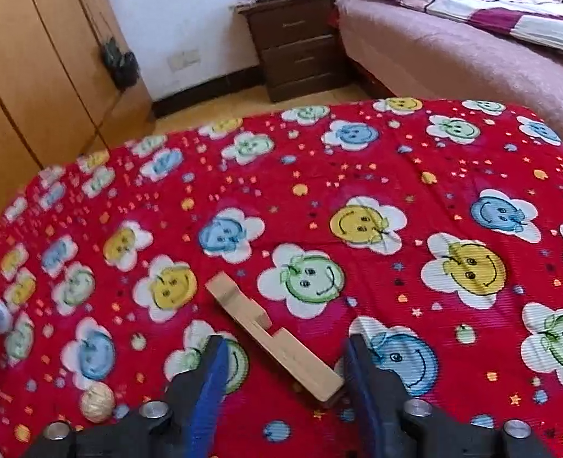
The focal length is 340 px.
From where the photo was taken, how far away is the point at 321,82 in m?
1.554

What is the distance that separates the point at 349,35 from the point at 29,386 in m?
1.511

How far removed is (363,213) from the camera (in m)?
0.169

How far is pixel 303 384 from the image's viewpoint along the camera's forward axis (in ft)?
0.346

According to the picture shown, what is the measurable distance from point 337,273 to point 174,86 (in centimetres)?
194.7

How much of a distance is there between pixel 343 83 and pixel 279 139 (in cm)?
151.1

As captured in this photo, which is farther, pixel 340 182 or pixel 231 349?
pixel 340 182

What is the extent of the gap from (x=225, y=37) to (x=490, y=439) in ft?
6.452

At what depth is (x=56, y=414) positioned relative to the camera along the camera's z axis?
0.124 metres

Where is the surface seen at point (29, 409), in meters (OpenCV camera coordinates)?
(-0.139, 0.094, 0.128)

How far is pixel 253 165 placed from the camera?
0.224 metres

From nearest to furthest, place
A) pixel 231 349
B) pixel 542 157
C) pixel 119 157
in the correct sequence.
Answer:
pixel 231 349 → pixel 542 157 → pixel 119 157

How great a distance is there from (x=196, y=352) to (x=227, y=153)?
0.497ft

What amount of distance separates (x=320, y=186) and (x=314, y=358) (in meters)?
0.106

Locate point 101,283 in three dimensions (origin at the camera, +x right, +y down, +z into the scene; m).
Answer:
(-0.108, 0.031, 0.182)

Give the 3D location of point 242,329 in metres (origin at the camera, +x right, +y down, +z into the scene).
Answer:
(-0.017, 0.042, 0.140)

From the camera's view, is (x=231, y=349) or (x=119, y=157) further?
(x=119, y=157)

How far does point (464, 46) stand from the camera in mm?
652

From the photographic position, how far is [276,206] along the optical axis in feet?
0.620

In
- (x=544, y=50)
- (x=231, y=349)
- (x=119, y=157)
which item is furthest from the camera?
(x=544, y=50)

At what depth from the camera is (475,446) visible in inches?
2.31

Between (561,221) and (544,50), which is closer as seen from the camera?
(561,221)

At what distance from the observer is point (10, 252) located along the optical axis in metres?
0.246
